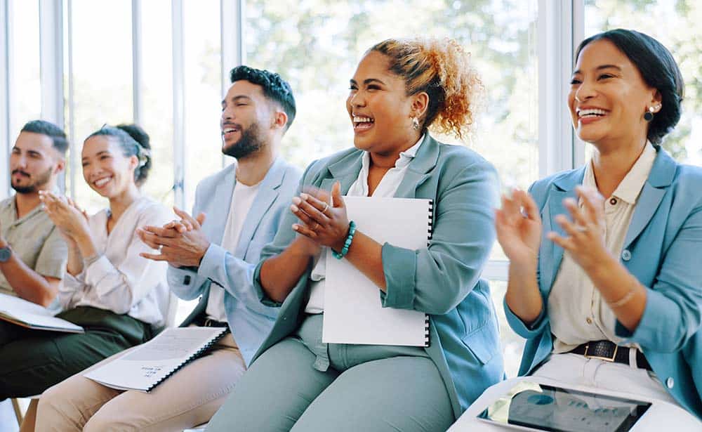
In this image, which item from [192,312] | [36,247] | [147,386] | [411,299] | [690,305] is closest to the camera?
[690,305]

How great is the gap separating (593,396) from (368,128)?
90 cm

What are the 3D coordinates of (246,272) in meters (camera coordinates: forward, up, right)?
(2.29, -0.18, -0.33)

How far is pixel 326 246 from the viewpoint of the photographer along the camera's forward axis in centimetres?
175

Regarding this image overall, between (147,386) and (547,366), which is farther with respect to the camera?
(147,386)

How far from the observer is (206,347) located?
2242 mm

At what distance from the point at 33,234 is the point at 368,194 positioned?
6.44 feet

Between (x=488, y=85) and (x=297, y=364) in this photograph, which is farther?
(x=488, y=85)

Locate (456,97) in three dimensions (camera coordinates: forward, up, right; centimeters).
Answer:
(209, 34, 30)

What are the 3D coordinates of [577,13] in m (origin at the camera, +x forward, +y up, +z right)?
(2.51, 0.69, 0.77)

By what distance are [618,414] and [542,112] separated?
1425mm

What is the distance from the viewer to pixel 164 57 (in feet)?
12.7

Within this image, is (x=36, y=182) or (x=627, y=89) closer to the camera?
(x=627, y=89)

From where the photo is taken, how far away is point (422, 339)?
5.75ft

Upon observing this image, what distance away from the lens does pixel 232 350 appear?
2338mm

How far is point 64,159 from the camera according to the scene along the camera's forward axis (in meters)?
3.60

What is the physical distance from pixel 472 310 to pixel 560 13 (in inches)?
48.0

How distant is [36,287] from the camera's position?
3100 mm

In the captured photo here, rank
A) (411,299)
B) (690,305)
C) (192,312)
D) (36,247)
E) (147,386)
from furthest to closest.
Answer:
(36,247) → (192,312) → (147,386) → (411,299) → (690,305)

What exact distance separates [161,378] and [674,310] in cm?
138

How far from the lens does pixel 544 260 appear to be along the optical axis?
5.69ft

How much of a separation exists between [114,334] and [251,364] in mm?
910

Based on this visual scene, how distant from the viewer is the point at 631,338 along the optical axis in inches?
55.7
